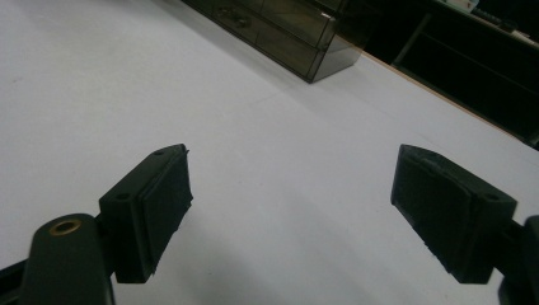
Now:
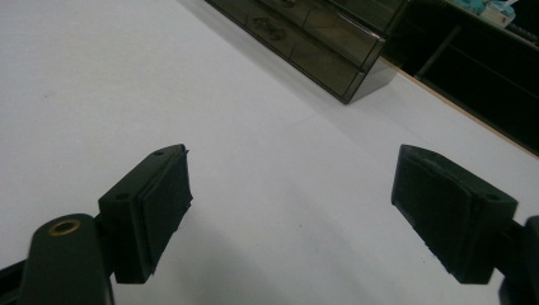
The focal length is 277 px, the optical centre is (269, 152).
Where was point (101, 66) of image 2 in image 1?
[68, 55]
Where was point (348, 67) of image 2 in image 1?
[308, 48]
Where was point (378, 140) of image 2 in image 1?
[340, 113]
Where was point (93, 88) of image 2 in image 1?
[61, 73]
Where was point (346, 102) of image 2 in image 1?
[310, 81]
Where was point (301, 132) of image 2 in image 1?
[265, 108]
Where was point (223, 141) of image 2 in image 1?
[188, 116]
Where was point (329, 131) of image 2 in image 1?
[293, 106]
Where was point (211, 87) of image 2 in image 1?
[178, 70]
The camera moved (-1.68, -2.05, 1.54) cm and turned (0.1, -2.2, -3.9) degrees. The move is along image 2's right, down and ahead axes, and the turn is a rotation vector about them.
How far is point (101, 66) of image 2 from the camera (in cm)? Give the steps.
Match in image 1: (68, 55)
Lens distortion: small
With the camera's turn undone = (68, 55) rotated by (-0.1, 2.2, 3.9) degrees = (91, 45)
Parallax in y = 45 − 66 = -21 px
Pixels from centre = 45 − 152 = -107 px
Depth = (focal length × move down − pixels from centre × move ahead) / parallax = (277 × (-2.05) − (-107) × 1.54) / (-21) = (-567.85 − (-164.78)) / (-21) = -403.07 / (-21) = 19.2 cm
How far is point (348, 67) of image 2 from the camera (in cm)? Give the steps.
Match in image 1: (308, 48)
Lens distortion: small
With the camera's turn undone = (308, 48) rotated by (-0.1, 2.2, 3.9) degrees = (326, 51)
Parallax in x = 326 − 348 = -22 px
Pixels from centre = 326 − 269 = 57 px
Depth = (focal length × move right − pixels from centre × move ahead) / parallax = (277 × (-1.68) − 57 × 1.54) / (-22) = (-465.36 − 87.78) / (-22) = -553.14 / (-22) = 25.1 cm
